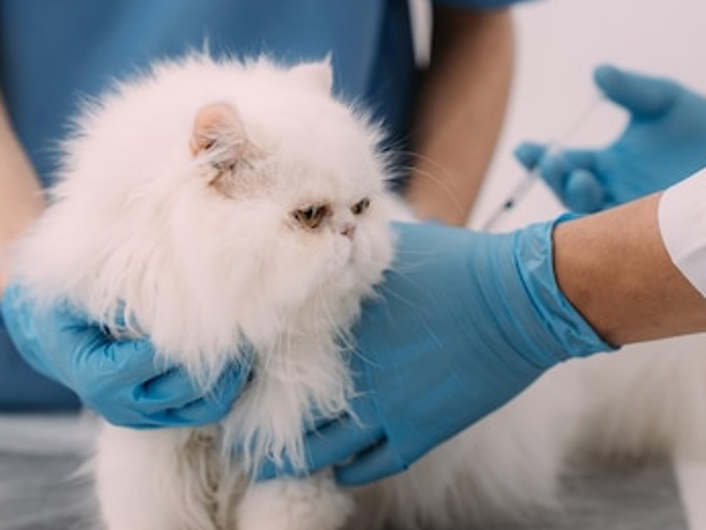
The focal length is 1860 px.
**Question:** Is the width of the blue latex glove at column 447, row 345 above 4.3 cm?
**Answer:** yes

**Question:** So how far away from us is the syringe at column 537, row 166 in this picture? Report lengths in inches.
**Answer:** 46.9 in

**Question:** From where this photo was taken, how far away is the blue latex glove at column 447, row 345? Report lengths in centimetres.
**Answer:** 96.8 cm

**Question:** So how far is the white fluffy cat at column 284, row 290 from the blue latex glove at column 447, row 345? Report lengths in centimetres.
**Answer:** 11.6 cm

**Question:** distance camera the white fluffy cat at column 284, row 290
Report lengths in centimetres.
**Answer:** 89.3 cm

